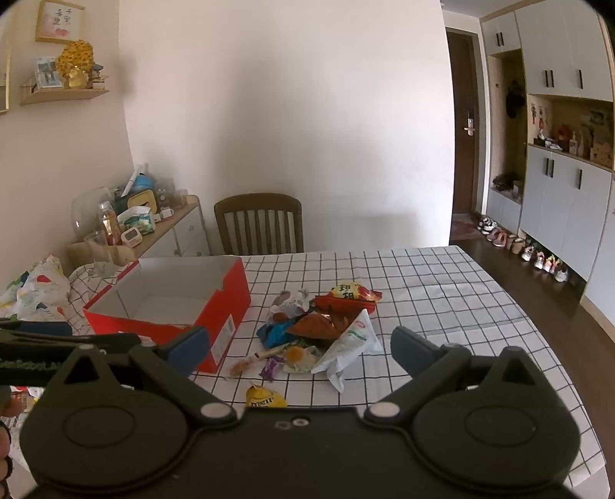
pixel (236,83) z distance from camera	1065 mm.
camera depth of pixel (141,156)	1221 mm.
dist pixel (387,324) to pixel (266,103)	1067 mm.
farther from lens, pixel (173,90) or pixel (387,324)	Pixel (173,90).
